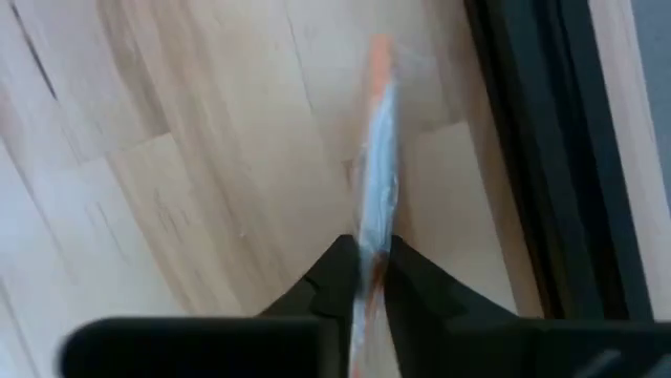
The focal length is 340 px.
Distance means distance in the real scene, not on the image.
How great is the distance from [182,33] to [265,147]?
39 mm

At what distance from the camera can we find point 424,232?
98 mm

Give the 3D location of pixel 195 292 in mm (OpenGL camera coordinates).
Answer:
(-44, -32, -106)

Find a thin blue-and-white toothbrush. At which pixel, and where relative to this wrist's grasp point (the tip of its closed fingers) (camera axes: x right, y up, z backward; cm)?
(379,158), offset (0.2, 2.7, 1.5)

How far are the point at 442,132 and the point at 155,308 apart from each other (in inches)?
4.04

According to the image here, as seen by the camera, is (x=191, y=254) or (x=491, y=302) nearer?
(x=491, y=302)

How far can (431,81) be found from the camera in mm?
92

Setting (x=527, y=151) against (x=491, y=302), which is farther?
(x=527, y=151)

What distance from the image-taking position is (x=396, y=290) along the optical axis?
86 millimetres

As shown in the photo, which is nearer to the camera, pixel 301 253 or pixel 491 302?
pixel 491 302

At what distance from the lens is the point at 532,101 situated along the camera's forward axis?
0.08 metres

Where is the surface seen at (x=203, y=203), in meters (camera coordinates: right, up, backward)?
(-0.039, -0.004, -0.101)

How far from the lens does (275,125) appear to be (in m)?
0.10

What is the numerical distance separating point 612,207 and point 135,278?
13.6 centimetres

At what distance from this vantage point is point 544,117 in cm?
8.2

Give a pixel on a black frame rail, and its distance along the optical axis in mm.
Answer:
(545,158), 84 mm

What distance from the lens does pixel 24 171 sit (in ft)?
0.33

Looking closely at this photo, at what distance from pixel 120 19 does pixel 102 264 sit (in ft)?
0.24

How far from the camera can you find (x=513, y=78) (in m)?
0.08
